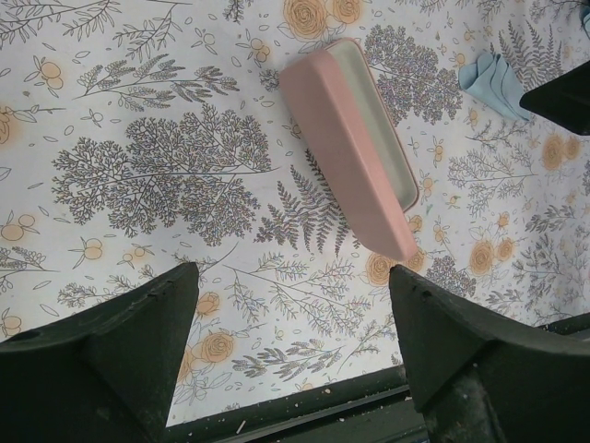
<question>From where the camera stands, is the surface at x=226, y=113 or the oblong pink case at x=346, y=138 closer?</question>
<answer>the oblong pink case at x=346, y=138</answer>
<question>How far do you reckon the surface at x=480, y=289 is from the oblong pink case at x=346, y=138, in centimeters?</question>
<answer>30.4 centimeters</answer>
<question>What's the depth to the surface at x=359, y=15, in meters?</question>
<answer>0.312 meters</answer>
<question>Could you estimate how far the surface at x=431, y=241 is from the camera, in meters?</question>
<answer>0.385 meters</answer>
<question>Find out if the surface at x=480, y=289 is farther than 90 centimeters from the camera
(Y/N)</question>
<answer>N</answer>
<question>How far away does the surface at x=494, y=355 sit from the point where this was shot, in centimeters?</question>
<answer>7.0 centimeters</answer>
